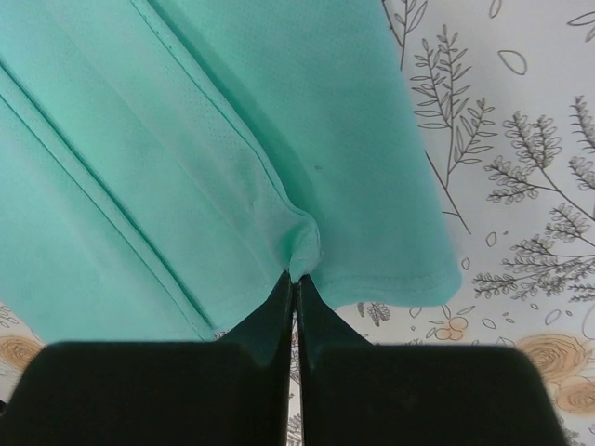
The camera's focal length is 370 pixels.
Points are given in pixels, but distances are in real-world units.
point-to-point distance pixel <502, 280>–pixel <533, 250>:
19 mm
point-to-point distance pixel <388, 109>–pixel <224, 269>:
104 mm
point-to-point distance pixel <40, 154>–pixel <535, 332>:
240 mm
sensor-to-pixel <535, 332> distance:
175 mm
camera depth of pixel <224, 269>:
177 mm
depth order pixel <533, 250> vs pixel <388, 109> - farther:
pixel <533, 250>
